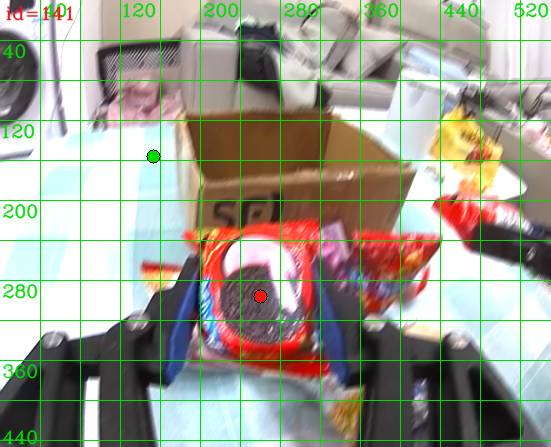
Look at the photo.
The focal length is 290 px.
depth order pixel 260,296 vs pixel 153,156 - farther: pixel 153,156
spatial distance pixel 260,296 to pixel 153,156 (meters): 0.44
